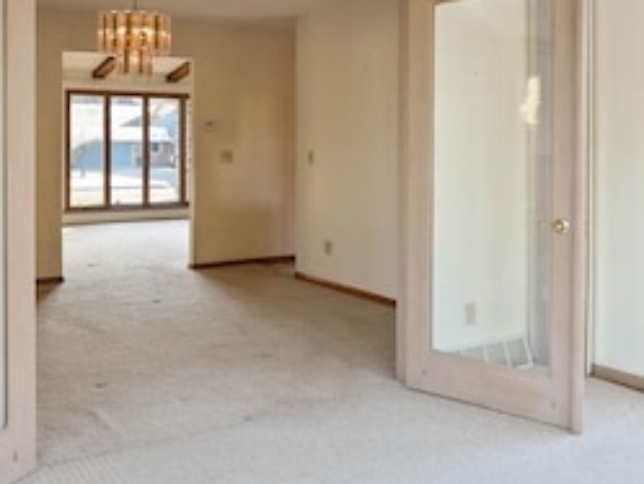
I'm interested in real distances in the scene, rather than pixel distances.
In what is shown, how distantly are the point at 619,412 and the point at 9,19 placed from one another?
314 cm

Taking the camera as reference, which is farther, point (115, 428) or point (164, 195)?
point (164, 195)

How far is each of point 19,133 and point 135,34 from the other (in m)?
3.08

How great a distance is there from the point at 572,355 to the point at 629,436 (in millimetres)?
407

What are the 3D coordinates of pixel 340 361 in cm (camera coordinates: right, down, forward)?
(11, 67, 476)

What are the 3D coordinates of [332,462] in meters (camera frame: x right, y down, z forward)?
(0.05, 0.85, 3.27)

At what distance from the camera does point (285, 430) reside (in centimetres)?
361

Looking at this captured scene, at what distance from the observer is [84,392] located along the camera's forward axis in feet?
13.7

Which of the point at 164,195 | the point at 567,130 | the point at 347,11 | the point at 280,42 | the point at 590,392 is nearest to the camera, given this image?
the point at 567,130

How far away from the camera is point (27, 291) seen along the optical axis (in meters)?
3.07

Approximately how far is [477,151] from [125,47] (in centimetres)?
306

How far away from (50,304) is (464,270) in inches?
142

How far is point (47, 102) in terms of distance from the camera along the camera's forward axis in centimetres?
777

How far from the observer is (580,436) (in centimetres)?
352

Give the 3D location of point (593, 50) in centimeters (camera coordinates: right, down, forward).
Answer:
(147, -104, 417)

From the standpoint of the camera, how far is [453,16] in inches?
158

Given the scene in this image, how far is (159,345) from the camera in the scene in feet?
16.9

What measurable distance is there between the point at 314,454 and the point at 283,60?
621cm

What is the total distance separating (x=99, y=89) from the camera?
42.0 feet

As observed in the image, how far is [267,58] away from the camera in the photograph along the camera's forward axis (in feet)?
28.7

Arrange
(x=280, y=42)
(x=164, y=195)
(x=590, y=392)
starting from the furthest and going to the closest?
1. (x=164, y=195)
2. (x=280, y=42)
3. (x=590, y=392)

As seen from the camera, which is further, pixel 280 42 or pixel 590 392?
pixel 280 42

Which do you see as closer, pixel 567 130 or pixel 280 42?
pixel 567 130
